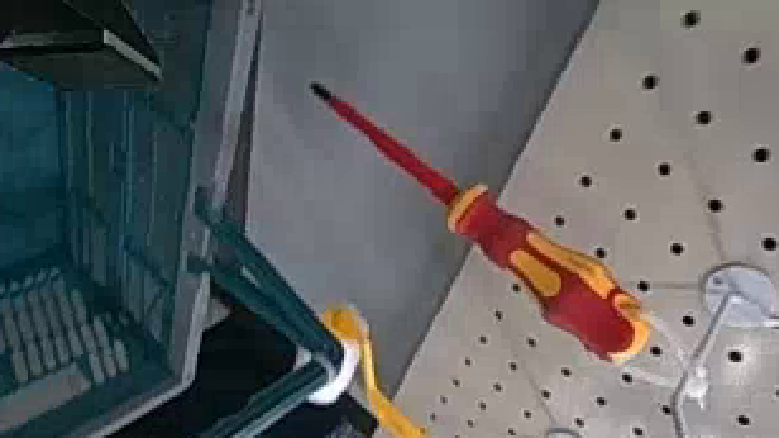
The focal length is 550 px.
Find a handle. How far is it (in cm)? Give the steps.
Location: (590, 307)
Edges: (467, 190), (636, 351)
Size in the image = √((636 - 467)² + (351 - 190)²) = 233 px
True size ≈ 9.8 cm
Distance from the camera = focal length × true size / size in the image = 550 × 9.8 / 233 = 23.1 cm
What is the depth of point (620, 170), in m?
0.273
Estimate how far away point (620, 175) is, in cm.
27.5
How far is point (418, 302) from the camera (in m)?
0.471
